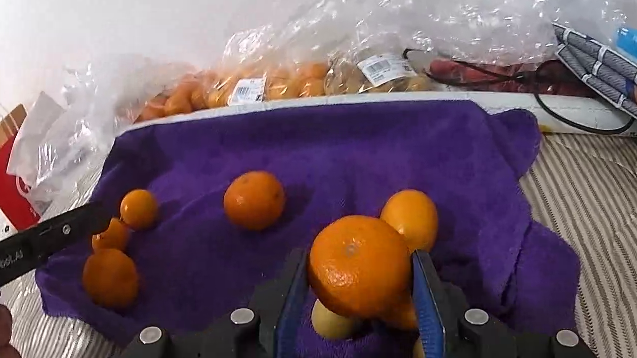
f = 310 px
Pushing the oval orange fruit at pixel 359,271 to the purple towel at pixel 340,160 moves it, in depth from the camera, farther
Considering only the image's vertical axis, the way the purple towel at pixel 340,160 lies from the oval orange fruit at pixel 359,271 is up.
